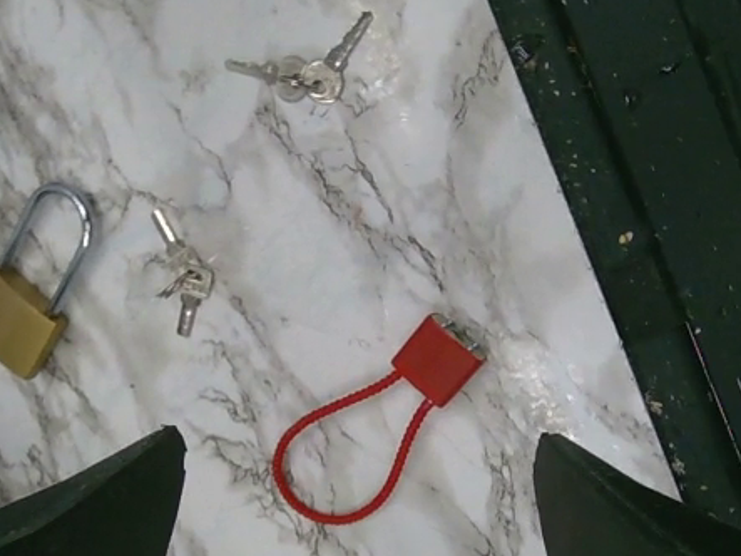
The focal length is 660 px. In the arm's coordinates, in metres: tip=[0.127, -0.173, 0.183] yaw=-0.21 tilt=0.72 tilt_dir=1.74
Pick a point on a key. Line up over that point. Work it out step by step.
Key: pixel (323, 76)
Where the gripper would land: (487, 334)
Gap right in the image ≈ -0.078 m
Gap up in the image ≈ 0.118 m
Image right, in the arm's axes = (cos(yaw), sin(yaw)) = (cos(-0.21), sin(-0.21)) = (0.978, -0.208)
Image up, in the arm's axes = (-sin(yaw), cos(yaw)) = (0.208, 0.978)
Move = gap right × image right + gap up × image up = -0.078 × (0.978, -0.208) + 0.118 × (0.208, 0.978) = (-0.052, 0.132) m
Goal = tip + move = (0.127, -0.173) + (-0.052, 0.132) = (0.075, -0.041) m
Distance to move = √((-0.052)² + 0.132²) = 0.142 m
Lined up to begin with (within 0.02 m)? 0.142 ≥ 0.02, so no
